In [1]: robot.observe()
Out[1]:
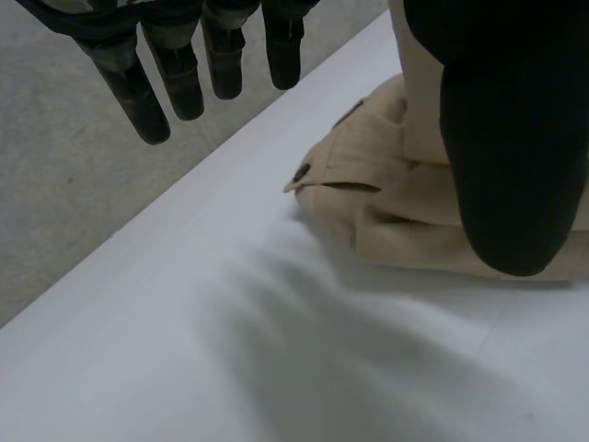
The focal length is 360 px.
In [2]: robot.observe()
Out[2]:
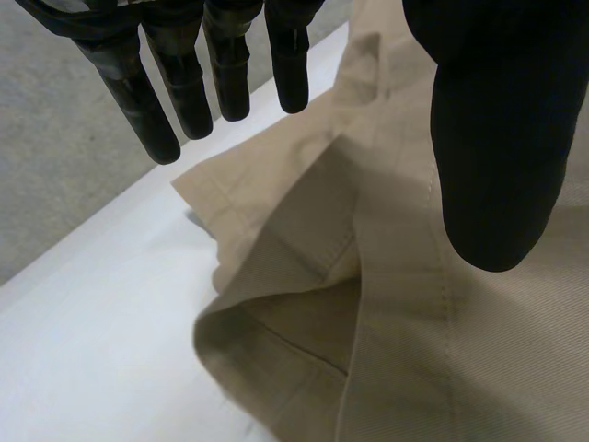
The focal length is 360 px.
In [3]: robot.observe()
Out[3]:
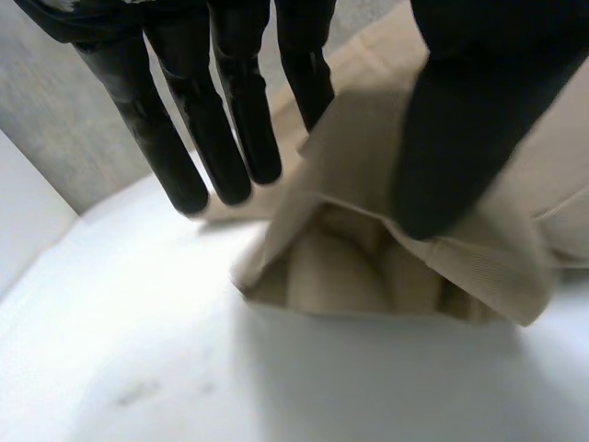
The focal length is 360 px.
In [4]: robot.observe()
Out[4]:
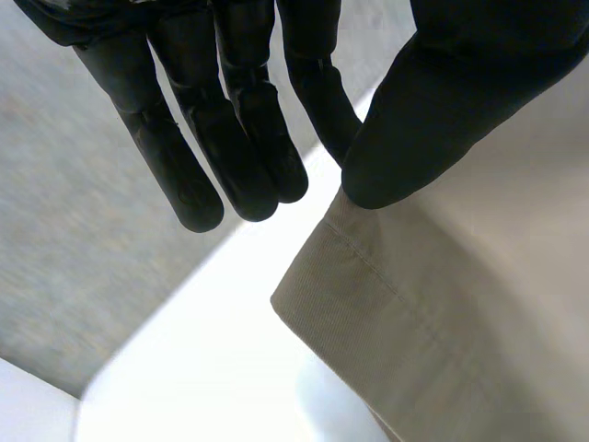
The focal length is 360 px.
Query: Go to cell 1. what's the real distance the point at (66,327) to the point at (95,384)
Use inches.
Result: 5.5 in.
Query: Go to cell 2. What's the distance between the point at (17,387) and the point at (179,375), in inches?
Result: 7.3 in.
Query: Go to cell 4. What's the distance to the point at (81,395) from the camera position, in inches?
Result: 25.4 in.
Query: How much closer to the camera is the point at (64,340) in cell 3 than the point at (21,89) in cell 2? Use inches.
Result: 10.3 in.
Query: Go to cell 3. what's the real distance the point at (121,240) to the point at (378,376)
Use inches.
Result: 14.8 in.
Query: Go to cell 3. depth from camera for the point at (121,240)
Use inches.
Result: 17.0 in.
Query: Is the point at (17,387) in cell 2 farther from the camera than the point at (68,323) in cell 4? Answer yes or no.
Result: No.
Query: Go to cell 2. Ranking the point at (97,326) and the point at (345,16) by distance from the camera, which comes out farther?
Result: The point at (345,16).
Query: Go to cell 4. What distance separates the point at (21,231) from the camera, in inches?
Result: 22.9 in.
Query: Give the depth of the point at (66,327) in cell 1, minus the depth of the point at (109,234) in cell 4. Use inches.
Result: -10.2 in.
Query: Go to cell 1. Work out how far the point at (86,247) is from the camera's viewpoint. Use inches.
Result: 21.3 in.
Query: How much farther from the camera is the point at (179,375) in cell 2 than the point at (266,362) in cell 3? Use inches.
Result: 1.1 in.
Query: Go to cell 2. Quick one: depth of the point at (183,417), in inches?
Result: 6.9 in.
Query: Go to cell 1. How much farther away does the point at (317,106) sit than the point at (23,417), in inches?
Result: 8.6 in.
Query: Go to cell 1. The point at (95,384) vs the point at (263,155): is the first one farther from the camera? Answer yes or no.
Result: No.
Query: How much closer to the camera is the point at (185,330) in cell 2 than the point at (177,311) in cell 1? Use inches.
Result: 2.5 in.
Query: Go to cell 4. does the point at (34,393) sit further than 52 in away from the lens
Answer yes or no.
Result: No.
